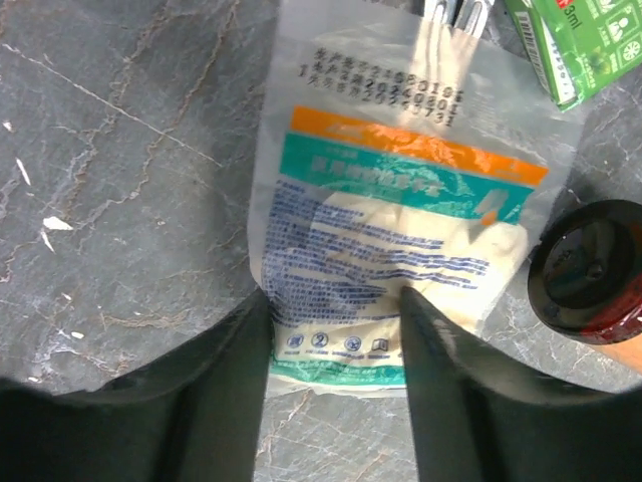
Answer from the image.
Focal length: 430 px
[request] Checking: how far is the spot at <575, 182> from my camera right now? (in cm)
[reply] About 14.0 centimetres.
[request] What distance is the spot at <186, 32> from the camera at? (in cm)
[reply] About 11.6 centimetres.
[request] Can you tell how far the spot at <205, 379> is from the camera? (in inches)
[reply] About 3.0 inches.
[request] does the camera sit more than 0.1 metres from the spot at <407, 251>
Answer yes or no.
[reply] Yes.
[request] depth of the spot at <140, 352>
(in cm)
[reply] About 16.0 centimetres.
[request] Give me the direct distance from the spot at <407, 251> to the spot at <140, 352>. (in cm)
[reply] About 10.3 centimetres.
